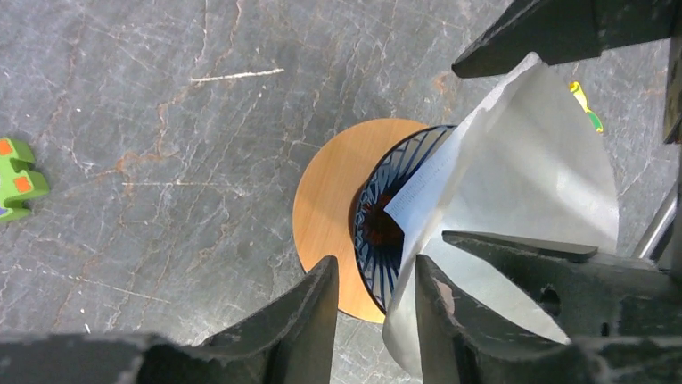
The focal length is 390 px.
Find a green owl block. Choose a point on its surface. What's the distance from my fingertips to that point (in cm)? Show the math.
Where the fingertips would meet: pixel (374, 263), depth ~ 14.9 cm
Green owl block: pixel (20, 183), depth ~ 23.9 cm
Ahead = object depth - fingertip depth = 23.9 - 14.9 = 9.0 cm
Right of the fingertips ~ -22.3 cm
Down from the fingertips ~ -3.9 cm
Distance = sqrt(ahead**2 + right**2 + down**2) = sqrt(9.0**2 + (-22.3)**2 + (-3.9)**2) = 24.4 cm
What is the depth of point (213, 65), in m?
0.289
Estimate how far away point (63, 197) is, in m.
0.261
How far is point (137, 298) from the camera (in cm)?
27.2
